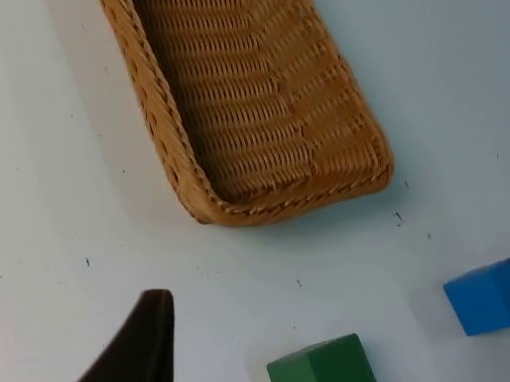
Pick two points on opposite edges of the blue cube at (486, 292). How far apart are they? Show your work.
Physical size ≈ 5.4 cm
Edges: (478, 268), (498, 329)
Size in the image = √((498 − 478)² + (329 − 268)²) = 64 px
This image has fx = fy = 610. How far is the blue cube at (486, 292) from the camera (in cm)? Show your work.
Distance from the camera = focal length × physical size / size in the image = 610 × 5.4 / 64 = 51.5 cm
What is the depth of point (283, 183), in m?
0.52
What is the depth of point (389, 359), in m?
0.50
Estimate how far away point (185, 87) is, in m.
0.52
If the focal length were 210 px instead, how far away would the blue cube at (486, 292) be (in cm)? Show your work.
Distance from the camera = focal length × physical size / size in the image = 210 × 5.4 / 64 = 17.7 cm
